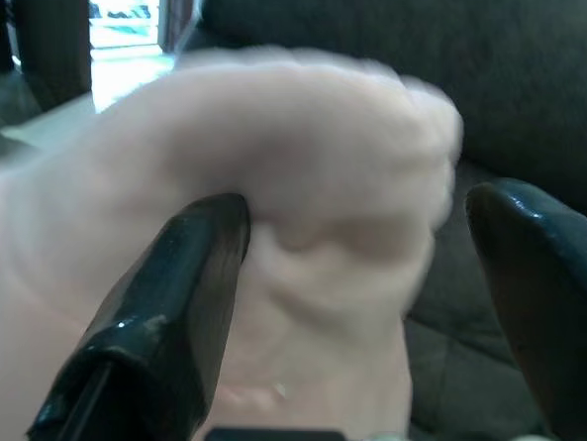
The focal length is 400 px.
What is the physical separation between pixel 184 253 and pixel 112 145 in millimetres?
43

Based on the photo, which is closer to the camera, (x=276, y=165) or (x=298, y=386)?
(x=276, y=165)

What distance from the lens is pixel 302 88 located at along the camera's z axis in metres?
0.088

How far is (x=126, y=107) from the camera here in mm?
93

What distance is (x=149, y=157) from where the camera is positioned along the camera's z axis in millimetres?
93

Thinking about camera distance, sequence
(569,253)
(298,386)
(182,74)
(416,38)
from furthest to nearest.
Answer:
(416,38)
(298,386)
(182,74)
(569,253)

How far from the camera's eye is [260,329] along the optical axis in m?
0.107

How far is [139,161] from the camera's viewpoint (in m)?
0.093

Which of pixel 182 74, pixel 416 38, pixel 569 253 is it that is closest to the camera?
pixel 569 253

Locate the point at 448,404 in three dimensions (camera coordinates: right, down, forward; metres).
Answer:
(0.183, 0.216, 0.467)

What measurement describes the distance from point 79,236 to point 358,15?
41.0 cm

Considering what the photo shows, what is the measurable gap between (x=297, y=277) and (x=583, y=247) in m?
0.063

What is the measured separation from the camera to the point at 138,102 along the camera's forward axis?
9.2 cm

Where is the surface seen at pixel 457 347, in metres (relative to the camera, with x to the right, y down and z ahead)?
(0.190, 0.146, 0.459)

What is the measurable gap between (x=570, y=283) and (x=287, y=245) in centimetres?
6.2

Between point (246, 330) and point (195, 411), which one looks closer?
point (195, 411)

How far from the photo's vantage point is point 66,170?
0.322 feet

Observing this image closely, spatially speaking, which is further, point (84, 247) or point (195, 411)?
point (84, 247)

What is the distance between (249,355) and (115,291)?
5.6 cm

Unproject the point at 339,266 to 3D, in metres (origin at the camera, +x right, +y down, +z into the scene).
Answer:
(0.012, 0.012, 0.108)

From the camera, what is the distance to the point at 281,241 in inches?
4.07

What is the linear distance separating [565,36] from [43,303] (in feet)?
1.486

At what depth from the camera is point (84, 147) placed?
0.097 meters
